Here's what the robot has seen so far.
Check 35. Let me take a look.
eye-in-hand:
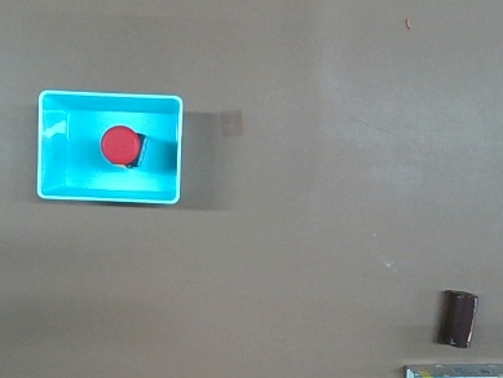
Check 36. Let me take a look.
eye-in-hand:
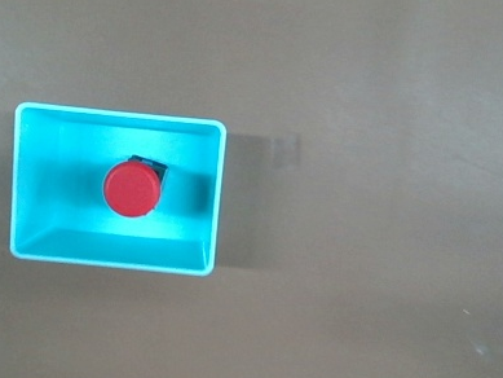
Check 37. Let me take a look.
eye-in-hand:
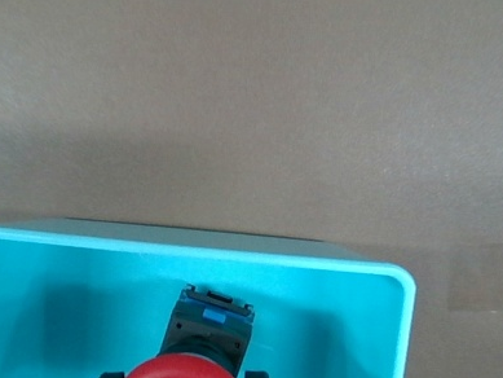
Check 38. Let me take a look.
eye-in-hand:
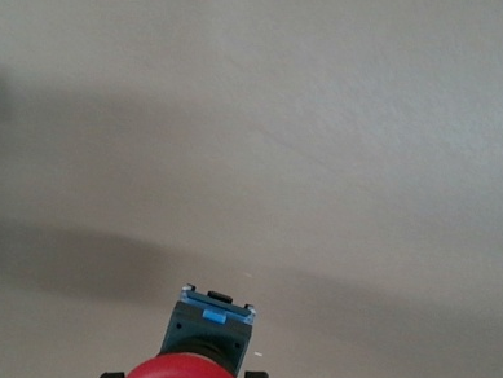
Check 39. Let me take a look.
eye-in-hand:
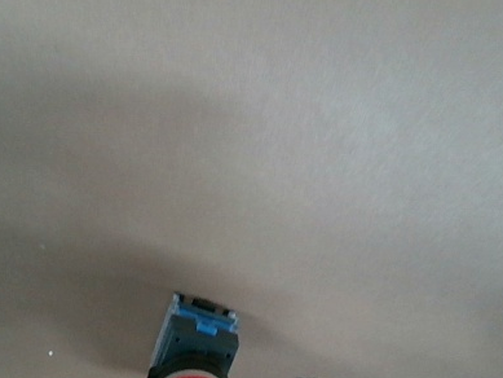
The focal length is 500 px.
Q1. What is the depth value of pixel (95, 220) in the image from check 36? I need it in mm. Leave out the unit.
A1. 408

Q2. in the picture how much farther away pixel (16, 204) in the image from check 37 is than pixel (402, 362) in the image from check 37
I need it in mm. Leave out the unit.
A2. 58

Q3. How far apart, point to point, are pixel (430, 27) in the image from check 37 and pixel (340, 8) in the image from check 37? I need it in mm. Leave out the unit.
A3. 36

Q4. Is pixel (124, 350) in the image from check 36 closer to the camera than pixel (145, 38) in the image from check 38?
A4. No

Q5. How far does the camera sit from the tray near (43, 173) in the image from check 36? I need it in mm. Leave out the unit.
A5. 372

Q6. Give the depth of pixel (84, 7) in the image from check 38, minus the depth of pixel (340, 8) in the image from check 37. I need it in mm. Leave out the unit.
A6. 51

